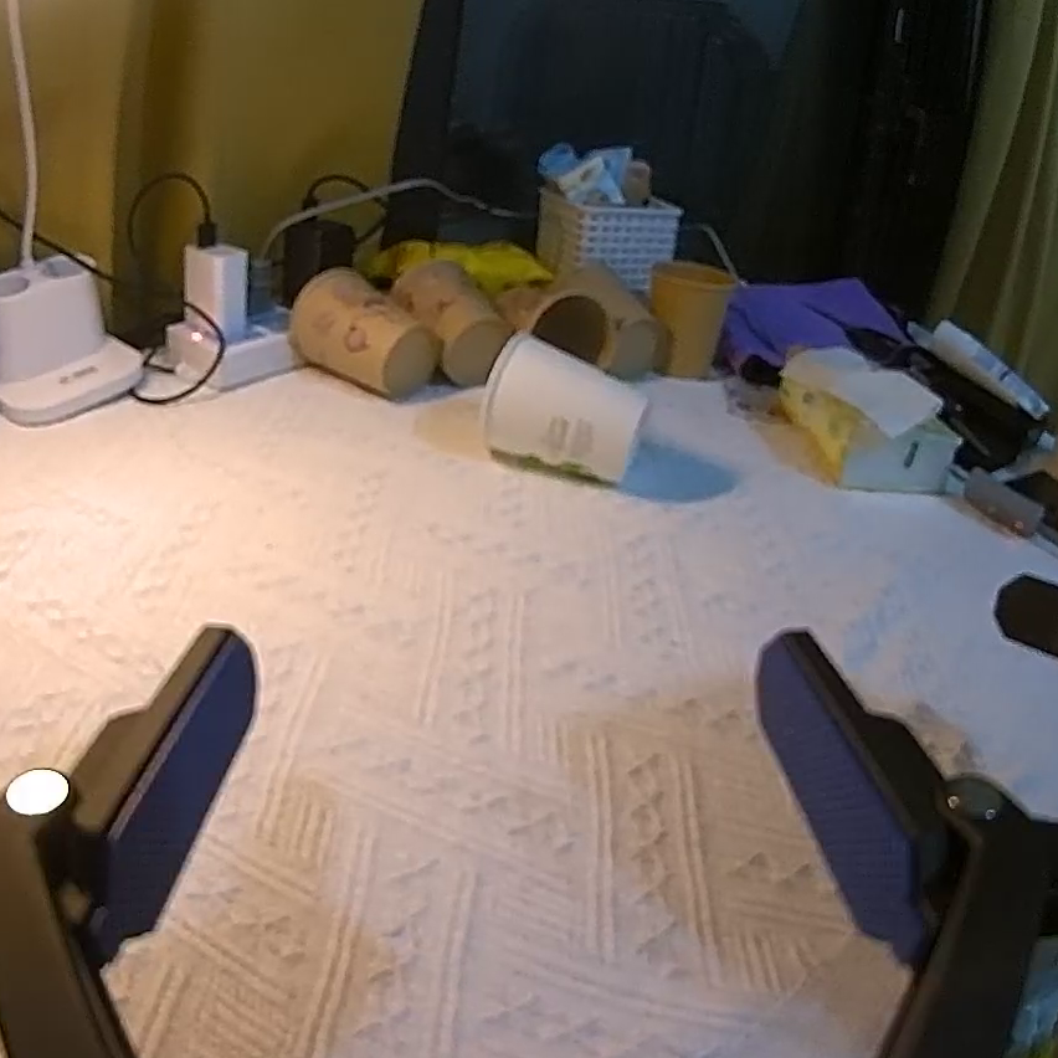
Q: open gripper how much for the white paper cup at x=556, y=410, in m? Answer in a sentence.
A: The breadth of the white paper cup at x=556, y=410 is about 0.059 m.
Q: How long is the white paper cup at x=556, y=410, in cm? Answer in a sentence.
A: The overall length of the white paper cup at x=556, y=410 works out to 8.6 cm.
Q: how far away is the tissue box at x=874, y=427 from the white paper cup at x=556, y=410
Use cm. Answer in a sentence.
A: The straight-line distance between the white paper cup at x=556, y=410 and the tissue box at x=874, y=427 is 20.1 cm.
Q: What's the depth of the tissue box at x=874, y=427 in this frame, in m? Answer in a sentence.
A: The camera sees the tissue box at x=874, y=427 at a depth of 0.428 m.
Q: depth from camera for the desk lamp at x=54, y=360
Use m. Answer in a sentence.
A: The desk lamp at x=54, y=360 lies at roughly 0.438 m from the camera.
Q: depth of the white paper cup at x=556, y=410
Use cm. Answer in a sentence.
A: The white paper cup at x=556, y=410 has a depth from the camera of 40.7 cm.
